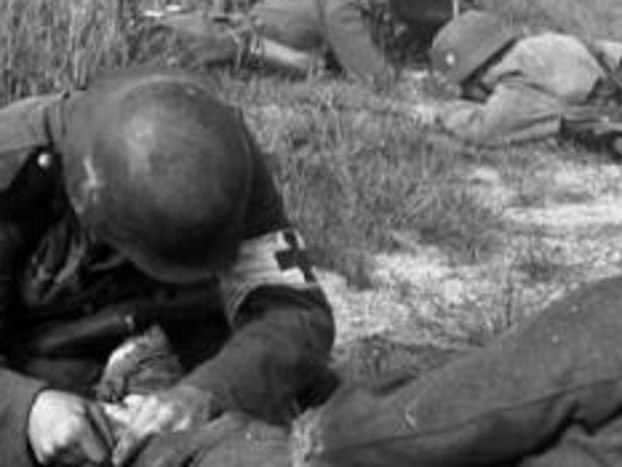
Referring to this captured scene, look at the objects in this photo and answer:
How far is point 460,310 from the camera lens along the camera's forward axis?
6.88 m

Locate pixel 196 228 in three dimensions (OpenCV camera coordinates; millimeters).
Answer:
(-266, -12, 4451)

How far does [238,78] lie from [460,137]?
1545 mm

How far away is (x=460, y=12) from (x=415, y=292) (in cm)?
593

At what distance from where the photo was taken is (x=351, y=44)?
11.7 metres

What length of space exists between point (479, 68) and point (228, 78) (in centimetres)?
148

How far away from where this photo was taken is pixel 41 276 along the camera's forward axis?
4.84 m

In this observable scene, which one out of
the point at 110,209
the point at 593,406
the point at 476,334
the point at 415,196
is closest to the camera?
the point at 593,406

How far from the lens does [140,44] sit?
34.3ft

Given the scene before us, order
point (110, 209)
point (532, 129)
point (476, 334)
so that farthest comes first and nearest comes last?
1. point (532, 129)
2. point (476, 334)
3. point (110, 209)

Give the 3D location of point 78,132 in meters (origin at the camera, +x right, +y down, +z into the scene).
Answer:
(-0.54, -0.24, 4.53)

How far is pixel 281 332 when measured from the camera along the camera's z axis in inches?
186

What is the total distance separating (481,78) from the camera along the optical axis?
11131 mm

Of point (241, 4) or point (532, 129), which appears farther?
point (241, 4)

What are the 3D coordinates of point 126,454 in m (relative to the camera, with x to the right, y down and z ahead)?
(-0.42, 0.51, 4.31)

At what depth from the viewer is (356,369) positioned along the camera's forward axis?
597 centimetres

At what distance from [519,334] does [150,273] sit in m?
1.58

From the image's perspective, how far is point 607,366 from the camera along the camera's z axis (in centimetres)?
311

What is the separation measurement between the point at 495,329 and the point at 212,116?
2282 millimetres

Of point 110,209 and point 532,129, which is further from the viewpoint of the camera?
point 532,129

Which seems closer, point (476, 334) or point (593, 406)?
point (593, 406)

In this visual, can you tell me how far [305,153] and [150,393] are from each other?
4293mm

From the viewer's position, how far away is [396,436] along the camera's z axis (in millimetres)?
3347
